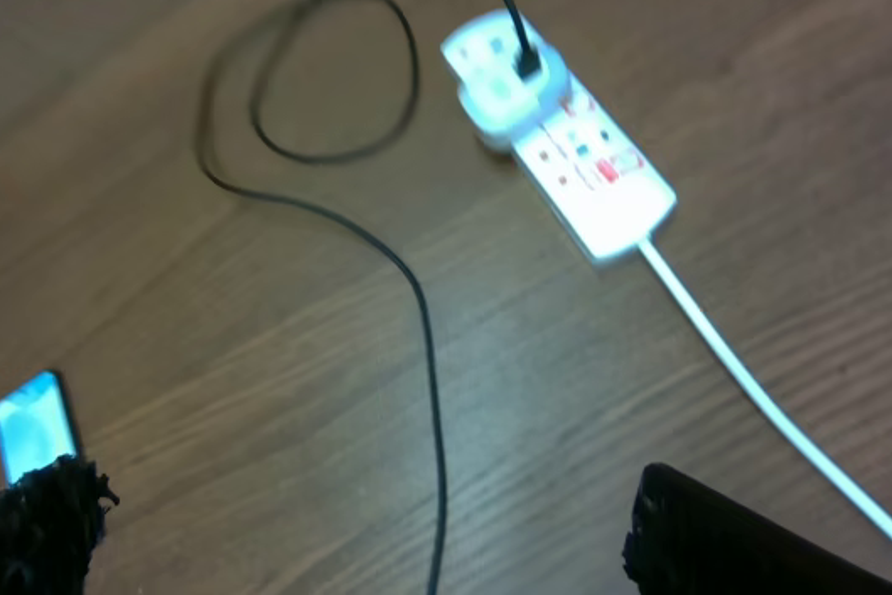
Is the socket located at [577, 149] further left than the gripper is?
no
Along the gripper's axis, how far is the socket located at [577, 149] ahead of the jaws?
300 mm
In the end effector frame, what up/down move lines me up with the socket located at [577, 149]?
up: 5 mm
